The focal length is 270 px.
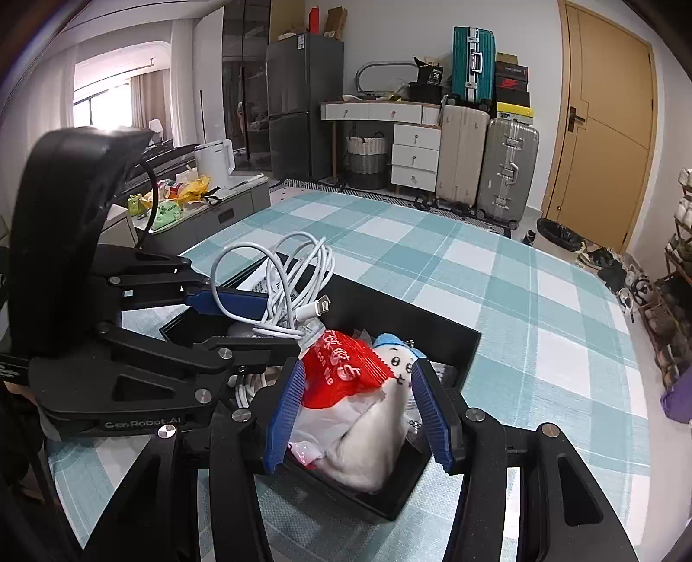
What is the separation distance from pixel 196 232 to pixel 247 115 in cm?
218.8

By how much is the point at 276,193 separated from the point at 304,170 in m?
0.361

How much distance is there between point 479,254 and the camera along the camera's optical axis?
36.7 centimetres

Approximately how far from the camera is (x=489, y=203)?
59.49 inches

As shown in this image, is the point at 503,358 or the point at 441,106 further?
the point at 441,106

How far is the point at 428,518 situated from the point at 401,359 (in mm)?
108

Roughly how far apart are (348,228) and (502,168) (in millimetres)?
1457

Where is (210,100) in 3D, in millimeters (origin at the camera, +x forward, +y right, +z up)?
(2025, -1685, 2264)

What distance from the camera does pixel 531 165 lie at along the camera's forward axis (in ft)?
3.958

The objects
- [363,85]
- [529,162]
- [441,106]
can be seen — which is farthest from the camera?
[363,85]

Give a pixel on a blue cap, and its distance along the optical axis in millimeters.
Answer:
[390,339], 151 millimeters

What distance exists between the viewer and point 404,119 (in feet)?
4.826

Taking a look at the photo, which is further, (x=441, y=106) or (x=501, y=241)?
(x=441, y=106)

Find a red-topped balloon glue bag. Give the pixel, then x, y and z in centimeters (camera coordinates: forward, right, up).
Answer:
(346, 389), at (10.3, -0.5, -3.6)

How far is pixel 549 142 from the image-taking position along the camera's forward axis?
1342 mm

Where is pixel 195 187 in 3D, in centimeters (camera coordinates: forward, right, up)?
(73.4, -56.5, 39.0)

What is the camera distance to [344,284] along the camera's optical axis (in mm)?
185

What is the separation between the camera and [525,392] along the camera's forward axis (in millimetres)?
188

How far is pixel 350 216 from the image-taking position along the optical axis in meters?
0.452
